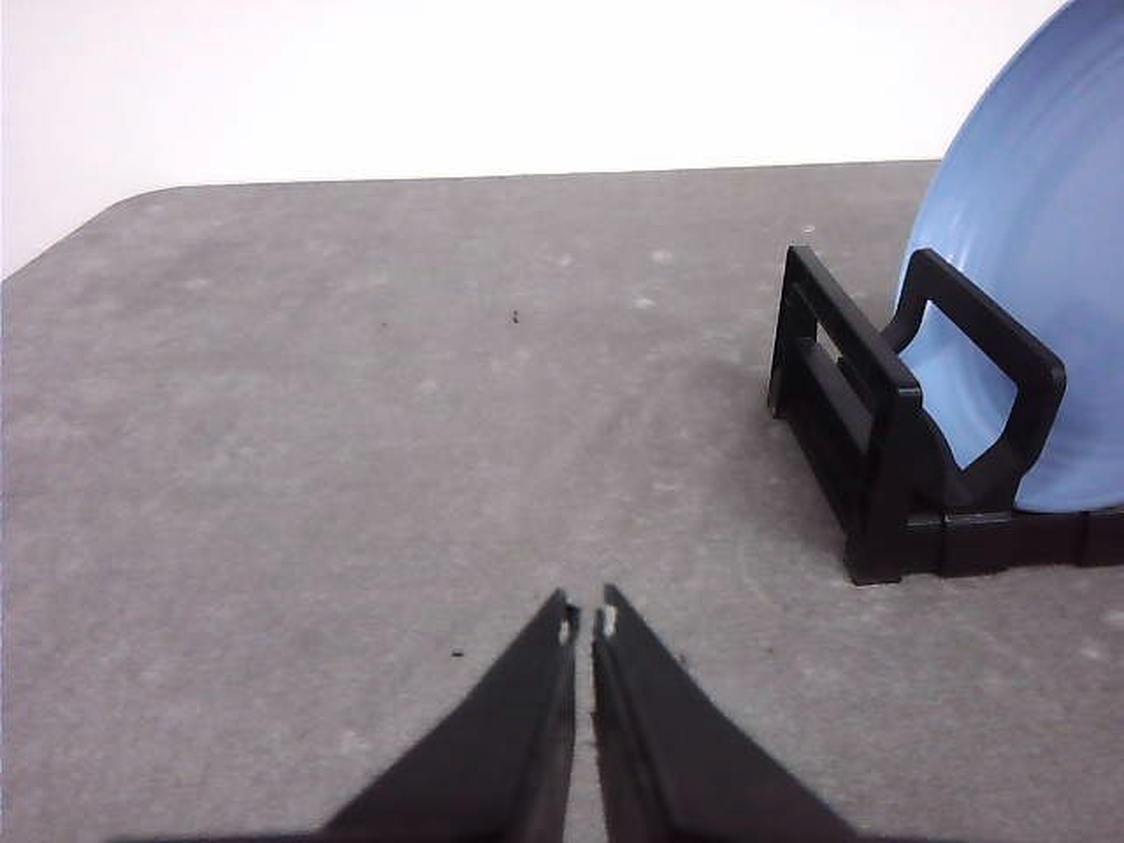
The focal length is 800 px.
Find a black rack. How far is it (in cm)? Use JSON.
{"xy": [919, 513], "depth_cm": 27.8}
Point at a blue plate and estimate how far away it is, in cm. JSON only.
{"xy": [1024, 201], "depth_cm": 34.2}
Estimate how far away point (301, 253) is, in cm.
55.6
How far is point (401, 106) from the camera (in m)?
0.67
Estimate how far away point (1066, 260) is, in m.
0.32
